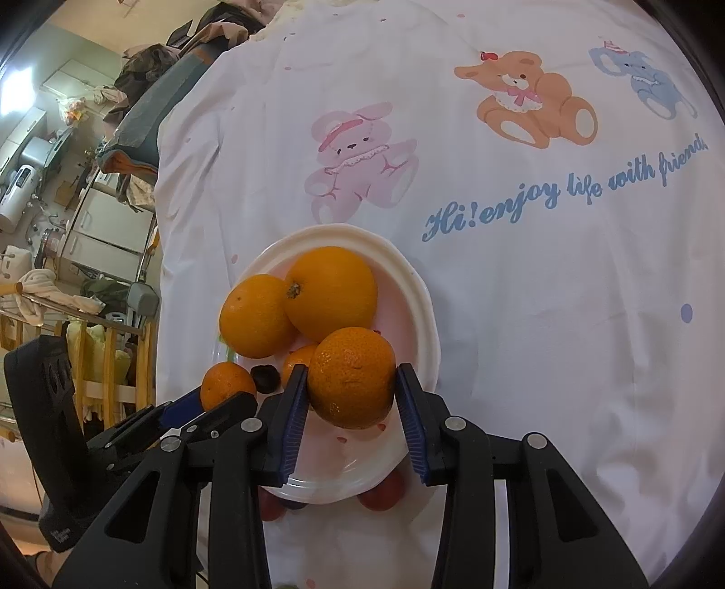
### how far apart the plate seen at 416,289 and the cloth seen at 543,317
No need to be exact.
Around 74 mm.

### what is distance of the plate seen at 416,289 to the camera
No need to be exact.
Somewhere near 153 mm.

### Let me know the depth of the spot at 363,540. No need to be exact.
139 mm.

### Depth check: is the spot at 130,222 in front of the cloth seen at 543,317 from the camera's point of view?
No

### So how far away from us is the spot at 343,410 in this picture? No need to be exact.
Roughly 102 mm.

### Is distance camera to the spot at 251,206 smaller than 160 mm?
No

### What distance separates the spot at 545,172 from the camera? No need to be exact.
Looks like 133 mm.

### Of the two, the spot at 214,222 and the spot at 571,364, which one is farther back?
The spot at 214,222, it's more distant.

